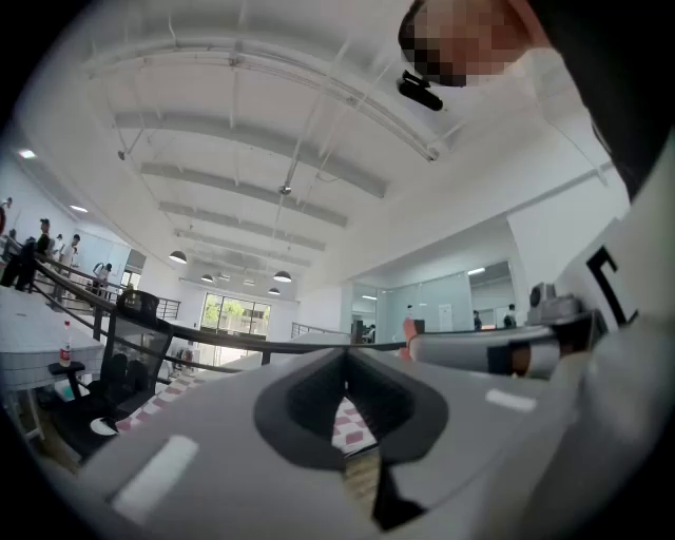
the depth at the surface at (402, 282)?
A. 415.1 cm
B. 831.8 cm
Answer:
A
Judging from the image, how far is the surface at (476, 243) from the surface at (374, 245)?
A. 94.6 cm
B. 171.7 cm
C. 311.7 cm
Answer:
B
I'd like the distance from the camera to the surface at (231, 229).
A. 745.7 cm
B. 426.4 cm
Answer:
B
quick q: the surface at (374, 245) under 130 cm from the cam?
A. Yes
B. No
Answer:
B
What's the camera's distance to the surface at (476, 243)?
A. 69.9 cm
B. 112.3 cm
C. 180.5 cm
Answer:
C
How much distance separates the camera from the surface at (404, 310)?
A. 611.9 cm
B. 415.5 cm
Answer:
B
